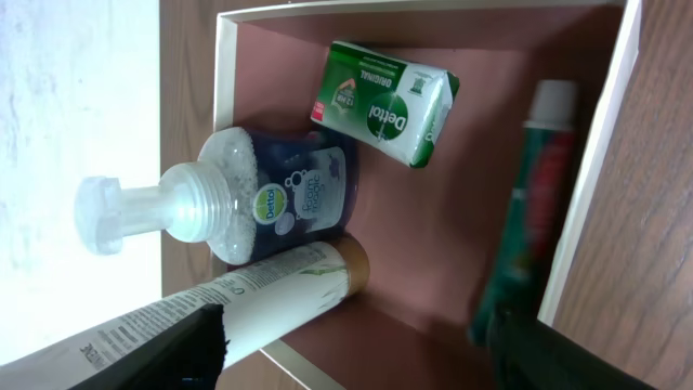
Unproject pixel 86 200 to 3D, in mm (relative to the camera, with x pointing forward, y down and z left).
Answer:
(150, 2, 113)

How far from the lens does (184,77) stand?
1.321 feet

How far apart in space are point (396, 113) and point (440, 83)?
28 mm

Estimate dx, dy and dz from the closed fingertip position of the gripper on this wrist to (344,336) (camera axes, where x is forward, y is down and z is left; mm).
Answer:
(134, 58, 2)

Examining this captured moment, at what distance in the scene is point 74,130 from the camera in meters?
0.38

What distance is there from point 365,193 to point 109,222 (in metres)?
0.16

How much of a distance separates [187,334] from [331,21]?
0.497 ft

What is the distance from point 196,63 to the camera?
0.39 meters

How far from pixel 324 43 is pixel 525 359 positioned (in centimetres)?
22.6

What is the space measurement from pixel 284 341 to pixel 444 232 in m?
0.12

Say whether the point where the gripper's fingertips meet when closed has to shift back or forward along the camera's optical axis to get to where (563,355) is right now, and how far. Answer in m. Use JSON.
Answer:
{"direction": "back", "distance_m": 0.032}

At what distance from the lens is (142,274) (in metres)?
0.49

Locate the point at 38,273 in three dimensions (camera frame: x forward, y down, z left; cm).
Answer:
(39.2, 8.7, 35.0)

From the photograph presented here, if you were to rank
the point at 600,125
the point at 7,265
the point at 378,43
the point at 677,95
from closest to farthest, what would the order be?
the point at 600,125, the point at 677,95, the point at 378,43, the point at 7,265

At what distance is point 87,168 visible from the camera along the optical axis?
0.40 m

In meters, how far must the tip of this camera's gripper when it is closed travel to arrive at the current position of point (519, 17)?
0.12

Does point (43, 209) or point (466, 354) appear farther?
point (43, 209)

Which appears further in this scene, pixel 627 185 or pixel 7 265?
pixel 7 265

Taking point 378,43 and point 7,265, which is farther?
point 7,265

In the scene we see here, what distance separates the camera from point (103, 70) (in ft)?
1.27

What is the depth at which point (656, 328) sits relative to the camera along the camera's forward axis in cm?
16.6

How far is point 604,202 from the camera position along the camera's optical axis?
0.564ft

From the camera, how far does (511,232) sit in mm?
186

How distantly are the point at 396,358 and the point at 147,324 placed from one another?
14.2 cm

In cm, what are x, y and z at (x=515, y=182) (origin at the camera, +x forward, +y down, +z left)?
(19.0, -0.7, -9.0)

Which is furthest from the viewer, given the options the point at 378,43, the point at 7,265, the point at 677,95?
the point at 7,265

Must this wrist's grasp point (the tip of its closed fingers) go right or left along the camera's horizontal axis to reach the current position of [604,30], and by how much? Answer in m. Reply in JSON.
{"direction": "right", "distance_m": 0.091}
